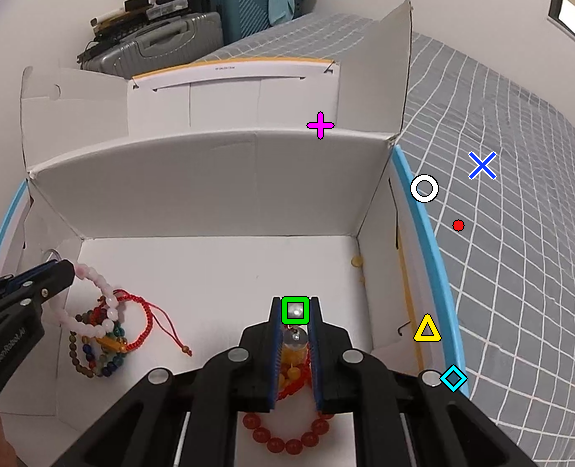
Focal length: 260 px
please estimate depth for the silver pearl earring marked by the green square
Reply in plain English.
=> Its depth is about 11.4 centimeters.
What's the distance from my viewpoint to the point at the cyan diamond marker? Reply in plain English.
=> About 8.2 centimeters from the camera.
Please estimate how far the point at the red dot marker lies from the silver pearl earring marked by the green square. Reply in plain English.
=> Estimated: 26.2 centimeters.
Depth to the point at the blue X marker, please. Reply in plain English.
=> Somewhere near 35.2 centimeters.
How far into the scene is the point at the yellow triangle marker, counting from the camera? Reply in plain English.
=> The camera is 10.9 centimeters from the point at the yellow triangle marker.
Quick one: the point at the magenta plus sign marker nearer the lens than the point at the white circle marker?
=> No
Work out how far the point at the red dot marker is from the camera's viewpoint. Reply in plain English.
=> Depth: 26.7 centimeters.
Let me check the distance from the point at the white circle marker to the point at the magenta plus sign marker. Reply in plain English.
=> It comes to 17.7 centimeters.
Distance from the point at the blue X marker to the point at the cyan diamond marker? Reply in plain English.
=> ~42.9 centimeters
